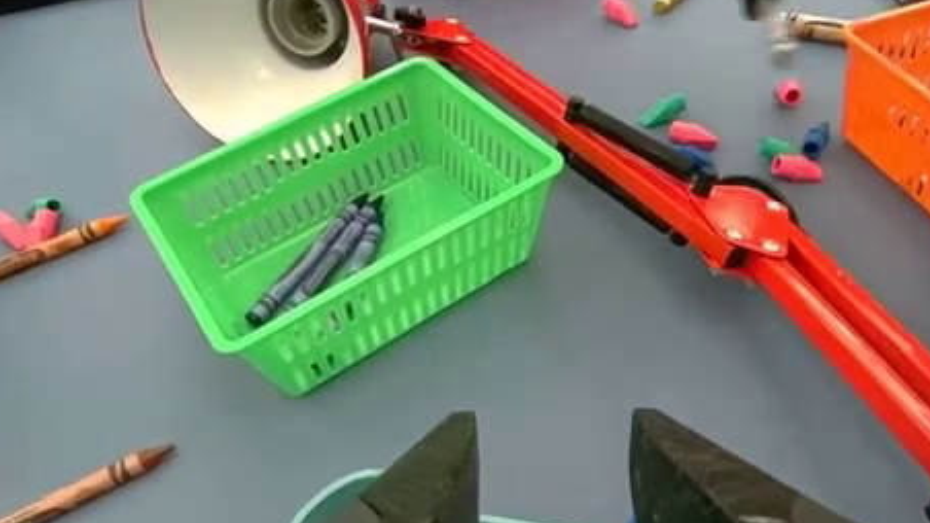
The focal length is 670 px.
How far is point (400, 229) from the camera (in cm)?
33.2
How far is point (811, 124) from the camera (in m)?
0.356
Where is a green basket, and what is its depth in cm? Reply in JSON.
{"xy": [406, 138], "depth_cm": 34.1}
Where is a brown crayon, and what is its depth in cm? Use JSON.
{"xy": [50, 507], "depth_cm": 25.3}
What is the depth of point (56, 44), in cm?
49.0
